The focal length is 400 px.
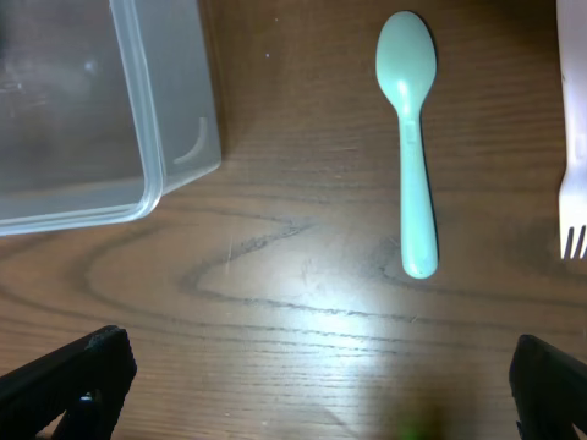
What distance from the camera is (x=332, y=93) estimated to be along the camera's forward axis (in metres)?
0.242

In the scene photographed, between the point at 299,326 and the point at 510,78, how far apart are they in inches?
8.24

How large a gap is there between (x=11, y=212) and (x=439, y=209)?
32.5 centimetres

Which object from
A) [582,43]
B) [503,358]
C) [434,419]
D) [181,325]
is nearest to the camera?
[582,43]

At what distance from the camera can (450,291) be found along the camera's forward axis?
9.99 inches

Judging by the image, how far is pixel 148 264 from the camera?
0.306 m

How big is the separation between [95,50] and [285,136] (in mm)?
142

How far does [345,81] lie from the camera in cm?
23.8

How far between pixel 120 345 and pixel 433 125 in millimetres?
204

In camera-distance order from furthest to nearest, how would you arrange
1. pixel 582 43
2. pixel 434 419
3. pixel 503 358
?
pixel 434 419, pixel 503 358, pixel 582 43

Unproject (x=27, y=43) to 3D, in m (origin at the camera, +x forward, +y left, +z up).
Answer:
(0.283, 0.184, 0.123)

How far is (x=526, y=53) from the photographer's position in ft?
0.690

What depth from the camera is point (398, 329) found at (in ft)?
0.884

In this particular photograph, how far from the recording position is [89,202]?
1.000ft

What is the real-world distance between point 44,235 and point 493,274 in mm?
332

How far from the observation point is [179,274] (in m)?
0.301

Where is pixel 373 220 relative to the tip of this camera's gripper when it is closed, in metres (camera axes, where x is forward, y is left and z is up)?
(0.160, -0.047, 0.034)

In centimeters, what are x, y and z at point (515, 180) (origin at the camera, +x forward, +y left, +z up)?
(22.8, -13.2, 2.4)

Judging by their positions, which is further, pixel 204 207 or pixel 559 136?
pixel 204 207

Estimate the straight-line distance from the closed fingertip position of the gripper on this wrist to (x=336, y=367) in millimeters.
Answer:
209

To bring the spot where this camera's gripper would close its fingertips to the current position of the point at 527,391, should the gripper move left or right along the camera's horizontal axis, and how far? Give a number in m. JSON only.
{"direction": "right", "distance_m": 0.047}

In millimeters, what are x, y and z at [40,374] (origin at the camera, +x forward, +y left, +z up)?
(70, 43, -26)

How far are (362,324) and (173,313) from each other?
146 millimetres

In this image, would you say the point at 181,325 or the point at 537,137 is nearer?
the point at 537,137

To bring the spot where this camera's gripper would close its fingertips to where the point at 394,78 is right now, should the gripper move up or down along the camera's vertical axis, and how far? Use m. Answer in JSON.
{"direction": "up", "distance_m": 0.114}

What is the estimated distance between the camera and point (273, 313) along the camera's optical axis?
29.0 cm

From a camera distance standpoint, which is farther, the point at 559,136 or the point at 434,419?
the point at 434,419
